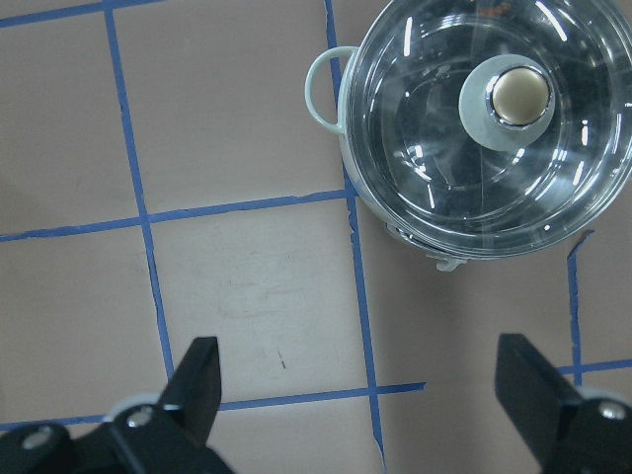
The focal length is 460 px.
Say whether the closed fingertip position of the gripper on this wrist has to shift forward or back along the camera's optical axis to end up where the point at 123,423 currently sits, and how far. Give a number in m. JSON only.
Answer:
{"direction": "back", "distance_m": 0.063}

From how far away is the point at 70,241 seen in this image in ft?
1.782

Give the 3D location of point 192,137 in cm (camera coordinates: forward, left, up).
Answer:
(52.3, 14.9, 11.1)

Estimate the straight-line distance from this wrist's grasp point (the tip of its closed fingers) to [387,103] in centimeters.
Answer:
30.6

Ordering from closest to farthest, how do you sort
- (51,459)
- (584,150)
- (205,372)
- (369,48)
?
(51,459), (205,372), (369,48), (584,150)

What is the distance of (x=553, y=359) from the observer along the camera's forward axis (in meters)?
0.540

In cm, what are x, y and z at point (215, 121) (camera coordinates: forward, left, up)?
(52.0, 12.2, 12.8)

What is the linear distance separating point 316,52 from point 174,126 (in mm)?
179

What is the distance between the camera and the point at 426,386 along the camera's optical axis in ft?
1.807

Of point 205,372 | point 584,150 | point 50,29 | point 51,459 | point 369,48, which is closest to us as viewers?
point 51,459

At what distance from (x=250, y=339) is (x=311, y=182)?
7.89 inches

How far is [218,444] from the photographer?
0.571 meters

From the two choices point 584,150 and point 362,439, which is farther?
point 362,439

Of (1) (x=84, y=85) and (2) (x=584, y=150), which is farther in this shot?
(1) (x=84, y=85)

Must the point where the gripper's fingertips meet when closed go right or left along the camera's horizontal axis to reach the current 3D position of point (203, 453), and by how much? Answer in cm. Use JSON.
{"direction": "left", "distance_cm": 3.2}

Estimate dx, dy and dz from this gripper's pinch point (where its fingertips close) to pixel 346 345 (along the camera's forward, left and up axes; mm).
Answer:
(389, -15, -91)

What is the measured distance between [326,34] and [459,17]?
0.154m

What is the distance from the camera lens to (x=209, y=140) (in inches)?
20.57

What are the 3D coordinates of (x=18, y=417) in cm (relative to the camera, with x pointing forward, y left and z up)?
(57.4, 38.2, -22.7)

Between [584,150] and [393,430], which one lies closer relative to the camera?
[584,150]

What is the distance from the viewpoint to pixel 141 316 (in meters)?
0.552

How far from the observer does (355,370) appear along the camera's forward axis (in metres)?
0.552

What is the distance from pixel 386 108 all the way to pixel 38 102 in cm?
39.8

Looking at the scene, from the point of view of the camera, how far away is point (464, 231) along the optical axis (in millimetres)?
403

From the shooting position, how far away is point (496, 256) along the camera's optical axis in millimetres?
391

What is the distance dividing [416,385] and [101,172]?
17.52 inches

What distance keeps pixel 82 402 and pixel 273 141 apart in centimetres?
39.7
